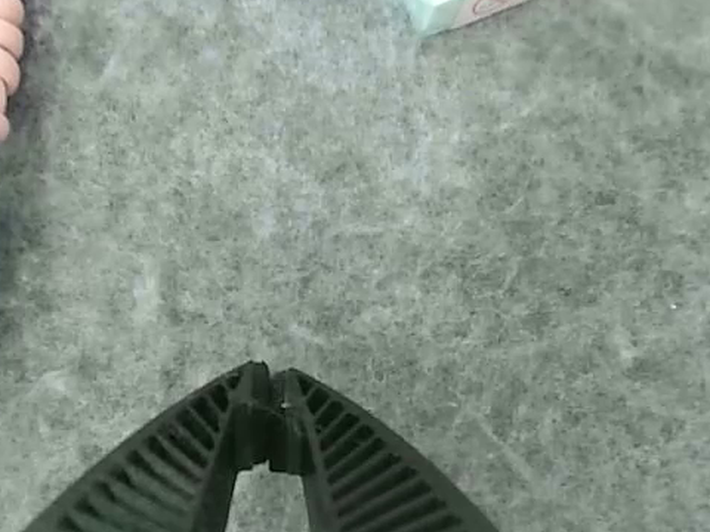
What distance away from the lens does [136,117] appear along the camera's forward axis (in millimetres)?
156

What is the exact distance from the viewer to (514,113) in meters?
0.161

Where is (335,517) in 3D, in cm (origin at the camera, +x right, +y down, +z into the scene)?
(-0.3, 3.5, 9.4)

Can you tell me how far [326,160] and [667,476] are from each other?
103 mm

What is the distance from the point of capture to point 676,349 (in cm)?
15.6

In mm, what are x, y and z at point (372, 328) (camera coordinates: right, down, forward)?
(4, 14, 154)

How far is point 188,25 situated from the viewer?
15.9 cm

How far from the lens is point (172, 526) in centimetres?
8.8

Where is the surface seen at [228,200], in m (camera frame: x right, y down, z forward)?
(-0.030, -0.015, 0.155)

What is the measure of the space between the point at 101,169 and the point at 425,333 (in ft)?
0.278

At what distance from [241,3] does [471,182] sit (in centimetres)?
7.0

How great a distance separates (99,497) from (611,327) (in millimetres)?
115

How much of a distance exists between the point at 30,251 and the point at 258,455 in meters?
0.075

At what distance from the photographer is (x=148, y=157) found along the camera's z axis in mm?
156

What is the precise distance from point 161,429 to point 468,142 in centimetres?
9.5

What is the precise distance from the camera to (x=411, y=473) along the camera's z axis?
104 mm

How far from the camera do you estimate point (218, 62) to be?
0.159 meters

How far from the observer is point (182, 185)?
6.11 inches
